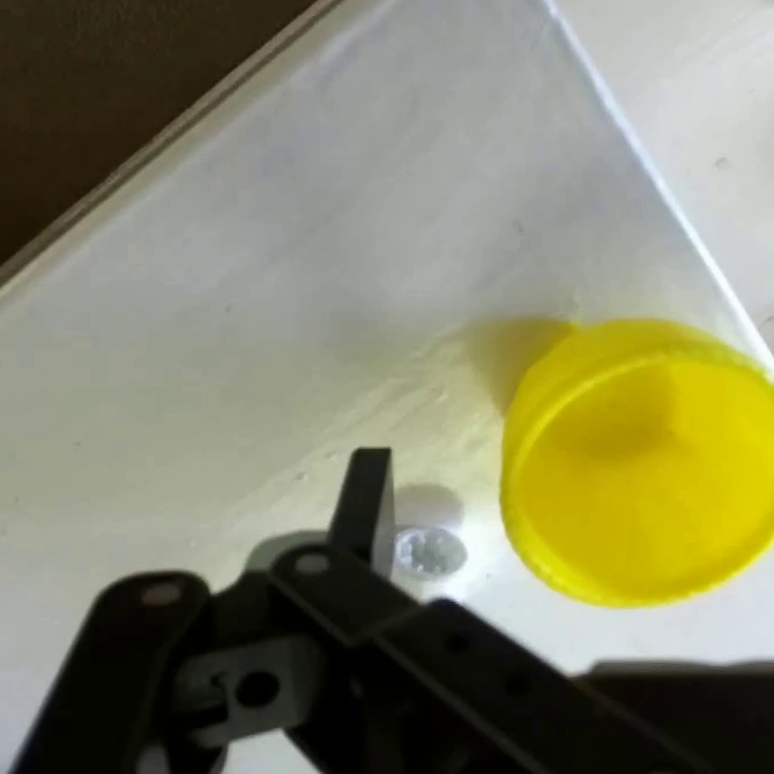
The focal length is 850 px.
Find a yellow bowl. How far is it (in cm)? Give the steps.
Location: (652, 448)
Edge pixels: (653, 320), (653, 603)
Size in pixels = 603 - 320 = 283 px
True size ~ 5.5 cm
Distance from the camera = focal length * true size / size in pixels = 850 * 5.5 / 283 = 16.5 cm
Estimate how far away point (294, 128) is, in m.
0.16
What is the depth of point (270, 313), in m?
0.17
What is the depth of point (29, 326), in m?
0.17
